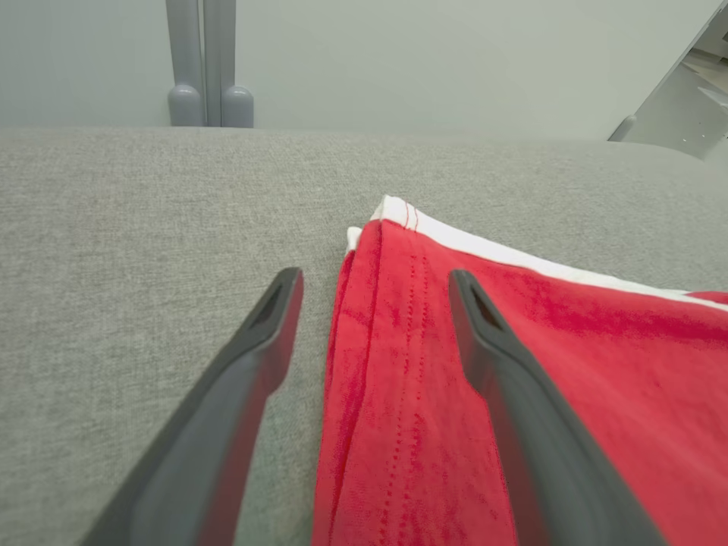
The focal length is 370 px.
- What's the length of the vector from the spot at (x=408, y=282) to the garment at (x=637, y=379)?
- 9.8 cm
- does the spot at (x=337, y=155) exceed 14 cm in distance from the camera
- yes
- depth of the garment at (x=637, y=379)
- 14.4 cm
- Need depth of the spot at (x=408, y=282) from the camera.
- 14.1 cm
